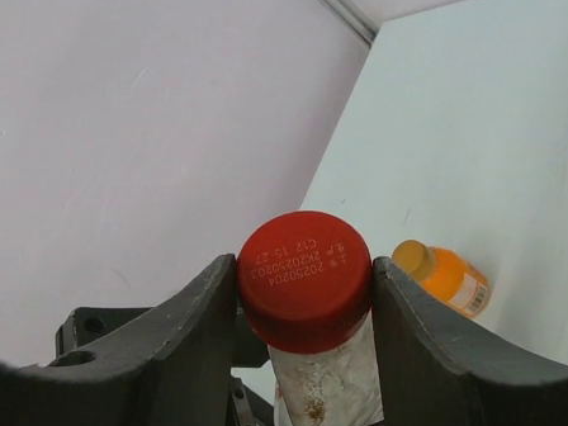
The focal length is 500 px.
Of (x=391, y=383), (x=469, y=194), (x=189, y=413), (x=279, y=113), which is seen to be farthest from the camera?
(x=279, y=113)

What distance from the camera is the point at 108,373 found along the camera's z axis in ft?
0.213

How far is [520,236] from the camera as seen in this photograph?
53.2 cm

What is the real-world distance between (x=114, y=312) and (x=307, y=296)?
0.124 metres

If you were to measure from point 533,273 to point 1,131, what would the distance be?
67.2cm

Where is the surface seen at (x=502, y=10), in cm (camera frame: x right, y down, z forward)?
(32.0, -29.6, 70.3)

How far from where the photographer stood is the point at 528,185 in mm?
552

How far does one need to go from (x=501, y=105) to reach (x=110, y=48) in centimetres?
54.7

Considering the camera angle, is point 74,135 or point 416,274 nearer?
point 416,274

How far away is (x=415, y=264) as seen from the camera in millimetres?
479

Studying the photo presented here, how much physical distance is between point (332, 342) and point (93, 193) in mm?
669

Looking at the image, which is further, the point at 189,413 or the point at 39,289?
the point at 39,289

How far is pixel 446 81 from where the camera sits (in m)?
0.728

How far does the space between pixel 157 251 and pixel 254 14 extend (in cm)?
42.4

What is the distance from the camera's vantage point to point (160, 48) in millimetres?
758

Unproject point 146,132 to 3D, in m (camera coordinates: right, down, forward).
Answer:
(-0.208, -0.123, 0.765)

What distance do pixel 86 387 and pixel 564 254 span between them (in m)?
0.533

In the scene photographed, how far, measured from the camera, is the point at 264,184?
889mm

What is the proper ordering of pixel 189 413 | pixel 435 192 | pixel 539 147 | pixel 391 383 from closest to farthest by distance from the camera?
pixel 189 413, pixel 391 383, pixel 539 147, pixel 435 192

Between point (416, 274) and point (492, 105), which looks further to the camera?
point (492, 105)

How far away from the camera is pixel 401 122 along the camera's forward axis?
0.766 m

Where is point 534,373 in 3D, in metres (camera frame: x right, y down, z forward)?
(0.033, 0.021, 0.063)

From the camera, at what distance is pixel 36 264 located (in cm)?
70.7
